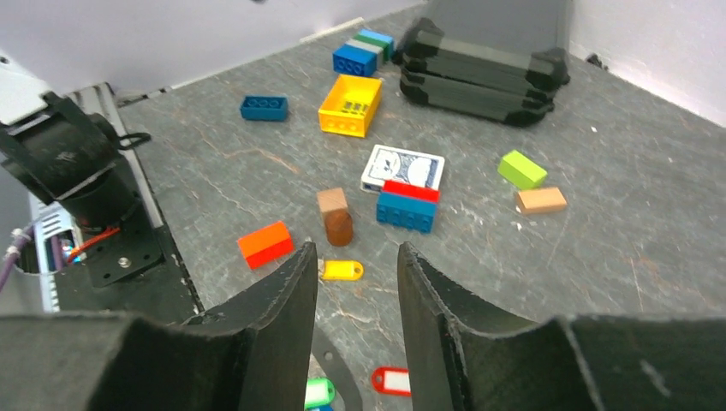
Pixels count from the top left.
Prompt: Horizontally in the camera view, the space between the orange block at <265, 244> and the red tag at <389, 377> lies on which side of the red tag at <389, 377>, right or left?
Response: left

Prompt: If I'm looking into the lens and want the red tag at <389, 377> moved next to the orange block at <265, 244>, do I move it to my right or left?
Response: right

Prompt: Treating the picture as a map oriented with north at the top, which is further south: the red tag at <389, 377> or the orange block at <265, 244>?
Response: the red tag

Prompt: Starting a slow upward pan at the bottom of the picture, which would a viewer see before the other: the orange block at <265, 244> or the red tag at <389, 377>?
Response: the red tag

